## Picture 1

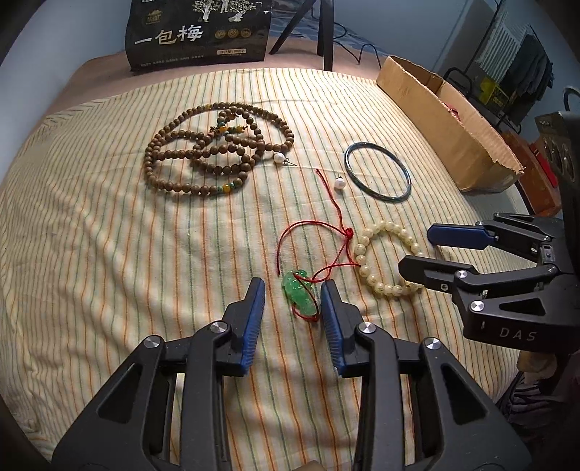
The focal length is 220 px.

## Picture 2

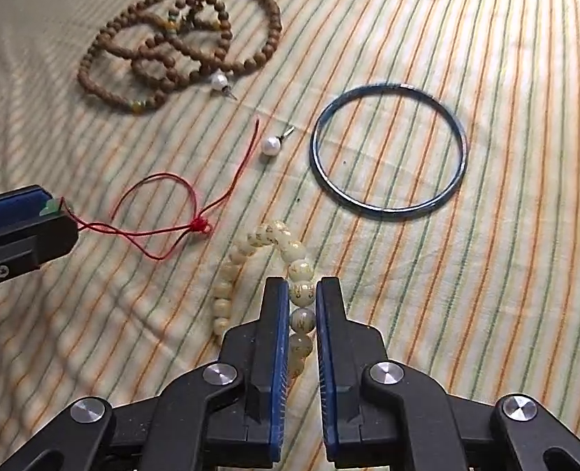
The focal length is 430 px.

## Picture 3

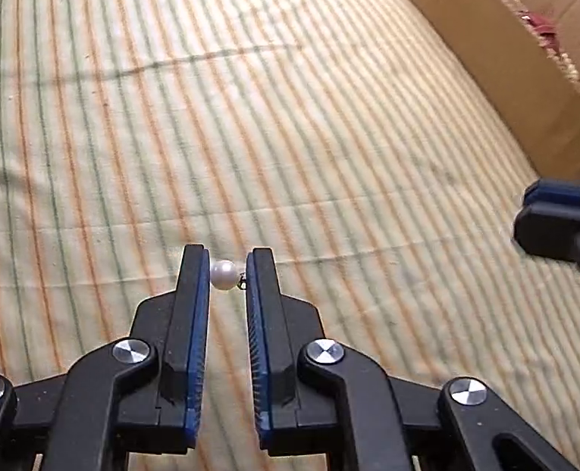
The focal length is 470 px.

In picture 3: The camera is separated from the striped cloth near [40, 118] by 17.0 centimetres.
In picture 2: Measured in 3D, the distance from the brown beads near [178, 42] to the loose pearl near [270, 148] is 8.9 centimetres.
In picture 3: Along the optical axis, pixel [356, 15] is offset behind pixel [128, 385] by 20.1 centimetres.
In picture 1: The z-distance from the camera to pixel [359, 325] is 7.6 centimetres.
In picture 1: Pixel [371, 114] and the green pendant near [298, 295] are 24.3 centimetres apart.
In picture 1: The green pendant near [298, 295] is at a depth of 12.7 centimetres.
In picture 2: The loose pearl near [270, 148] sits 19.0 centimetres from the camera.
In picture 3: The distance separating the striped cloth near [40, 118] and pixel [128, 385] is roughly 14.2 centimetres.
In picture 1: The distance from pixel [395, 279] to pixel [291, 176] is 10.8 centimetres.
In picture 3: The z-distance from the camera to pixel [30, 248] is 14.7 centimetres.
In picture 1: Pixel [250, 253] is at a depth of 13.4 centimetres.
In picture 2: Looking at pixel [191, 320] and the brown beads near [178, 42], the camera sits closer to pixel [191, 320].
